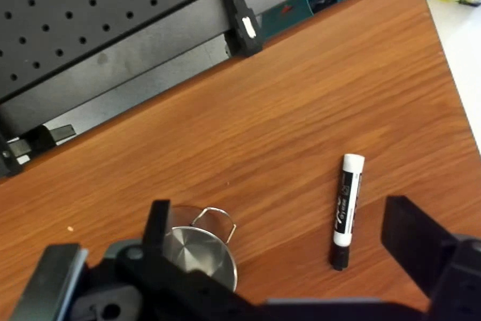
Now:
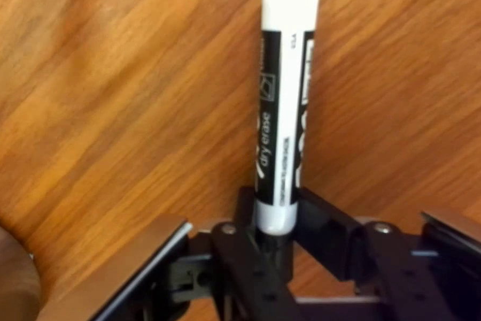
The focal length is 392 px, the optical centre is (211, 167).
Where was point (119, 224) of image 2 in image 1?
[274, 237]
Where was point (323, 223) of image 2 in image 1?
on the gripper
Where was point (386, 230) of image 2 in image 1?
on the gripper
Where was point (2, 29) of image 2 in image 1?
[265, 144]
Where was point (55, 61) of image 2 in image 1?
[281, 162]
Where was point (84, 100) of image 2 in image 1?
[285, 180]
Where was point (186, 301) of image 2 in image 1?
on the gripper
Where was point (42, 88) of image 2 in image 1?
[269, 171]
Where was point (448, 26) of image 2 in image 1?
[427, 193]
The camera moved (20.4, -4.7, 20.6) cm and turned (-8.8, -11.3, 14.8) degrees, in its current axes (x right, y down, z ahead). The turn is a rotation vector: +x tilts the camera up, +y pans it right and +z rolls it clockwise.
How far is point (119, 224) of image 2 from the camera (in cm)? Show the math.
In image 1: (274, 237)
Lens distortion: small
Corrected for the turn = (274, 237) rotated by (8.8, 11.3, -14.8) degrees = (364, 149)
Shift in x = 364 − 119 = 245 px
Pixels from centre = 364 − 211 = 153 px
Depth = (focal length × move right − pixels from centre × move ahead) ÷ shift = (392 × 20.4 − 153 × 20.6) ÷ 245 = (7996.8 − 3151.8) ÷ 245 = 4845 ÷ 245 = 19.8 cm
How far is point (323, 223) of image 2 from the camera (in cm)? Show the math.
In image 1: it moves with the camera, so can't triangulate
Depth ≈ 13.5 cm
